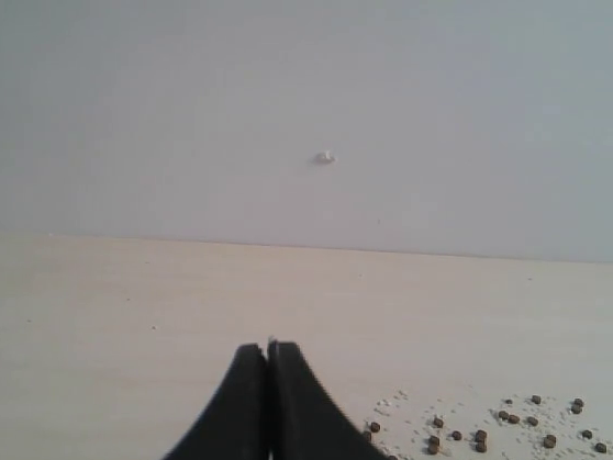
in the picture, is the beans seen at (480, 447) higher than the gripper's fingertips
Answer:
No.
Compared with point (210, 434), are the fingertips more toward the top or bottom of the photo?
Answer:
The fingertips are nearer the top of the photo than point (210, 434).
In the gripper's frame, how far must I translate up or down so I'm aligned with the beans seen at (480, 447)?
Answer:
The gripper should go 8.5 in down.
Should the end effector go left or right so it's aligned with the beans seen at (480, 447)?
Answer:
Right, I think.
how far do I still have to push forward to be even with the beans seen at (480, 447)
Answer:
Roughly 8.9 in ahead of the tips.
